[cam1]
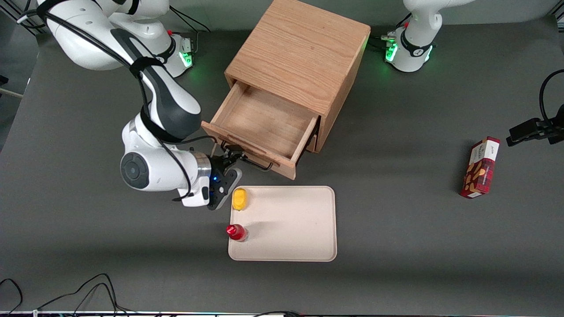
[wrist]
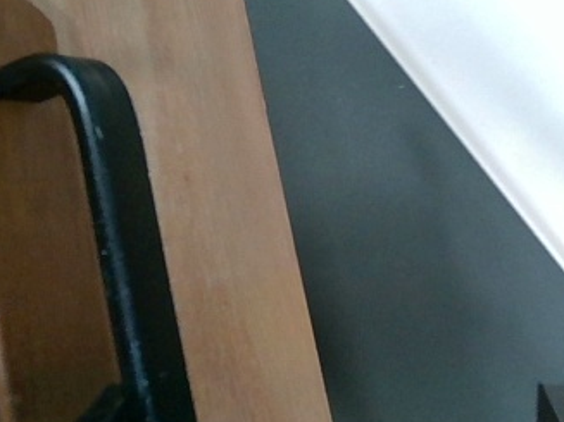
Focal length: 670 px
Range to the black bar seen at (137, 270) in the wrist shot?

14.1 centimetres

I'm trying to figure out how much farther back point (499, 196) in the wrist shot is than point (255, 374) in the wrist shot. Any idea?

14.5 centimetres

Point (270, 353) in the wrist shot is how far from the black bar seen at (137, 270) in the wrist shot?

10.1 centimetres

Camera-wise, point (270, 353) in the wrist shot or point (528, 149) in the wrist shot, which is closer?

point (270, 353) in the wrist shot

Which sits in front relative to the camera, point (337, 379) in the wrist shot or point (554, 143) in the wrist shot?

point (554, 143) in the wrist shot

